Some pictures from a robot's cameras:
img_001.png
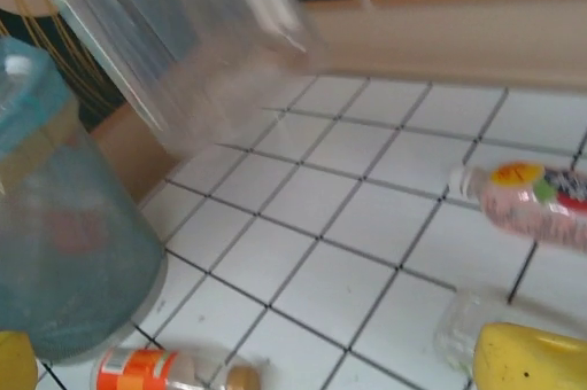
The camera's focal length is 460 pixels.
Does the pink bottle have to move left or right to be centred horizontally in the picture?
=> left
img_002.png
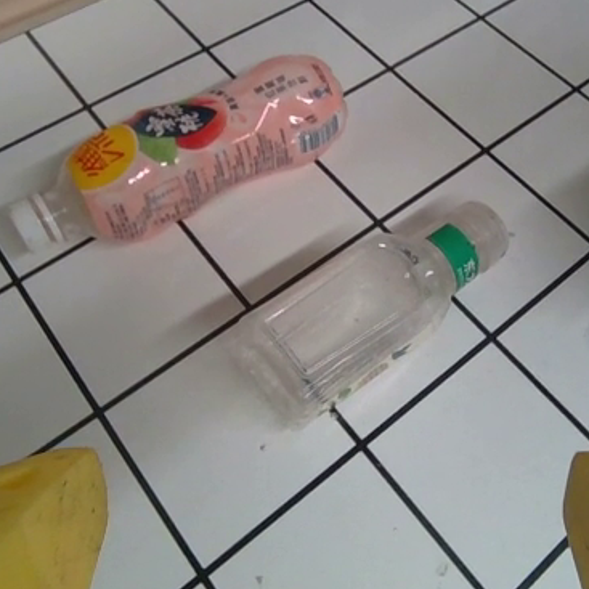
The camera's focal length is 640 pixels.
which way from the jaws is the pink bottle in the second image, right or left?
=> left
